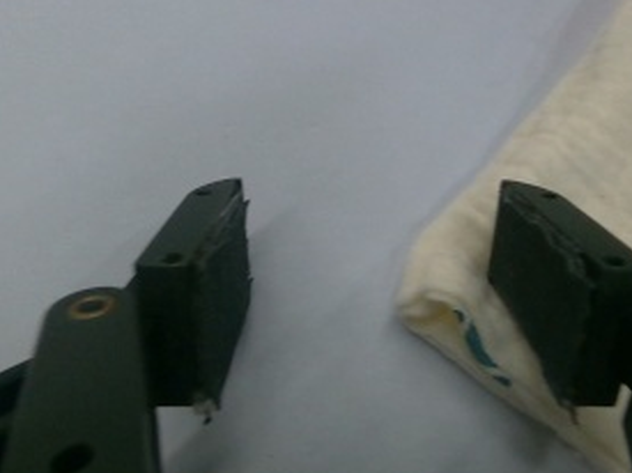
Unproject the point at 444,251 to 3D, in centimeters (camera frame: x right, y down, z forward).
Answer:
(2.6, 0.3, 9.8)

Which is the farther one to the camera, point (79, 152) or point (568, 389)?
point (79, 152)

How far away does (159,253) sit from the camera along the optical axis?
0.073m

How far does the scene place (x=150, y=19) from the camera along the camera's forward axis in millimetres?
147

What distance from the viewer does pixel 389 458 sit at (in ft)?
0.308

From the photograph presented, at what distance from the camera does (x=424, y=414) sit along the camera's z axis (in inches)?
3.82

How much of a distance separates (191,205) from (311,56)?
7.3 cm

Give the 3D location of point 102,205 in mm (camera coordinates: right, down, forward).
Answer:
(-50, -7, 119)

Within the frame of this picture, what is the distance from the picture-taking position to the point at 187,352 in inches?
2.86

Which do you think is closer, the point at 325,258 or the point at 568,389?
the point at 568,389

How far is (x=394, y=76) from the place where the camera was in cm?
13.6

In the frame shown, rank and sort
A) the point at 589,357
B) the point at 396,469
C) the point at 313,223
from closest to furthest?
the point at 589,357 < the point at 396,469 < the point at 313,223

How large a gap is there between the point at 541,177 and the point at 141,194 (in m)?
0.091

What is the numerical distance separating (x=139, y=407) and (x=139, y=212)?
70 mm

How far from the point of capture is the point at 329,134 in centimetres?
12.8

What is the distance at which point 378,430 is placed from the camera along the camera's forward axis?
9.6 centimetres

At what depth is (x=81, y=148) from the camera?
12.7 cm

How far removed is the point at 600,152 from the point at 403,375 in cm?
6.8

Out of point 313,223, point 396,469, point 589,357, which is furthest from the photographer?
point 313,223

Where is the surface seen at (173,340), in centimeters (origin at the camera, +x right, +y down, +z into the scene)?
(-2.0, 1.5, 7.2)

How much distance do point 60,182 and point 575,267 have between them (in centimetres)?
11.3

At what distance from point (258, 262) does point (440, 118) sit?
2.40 inches
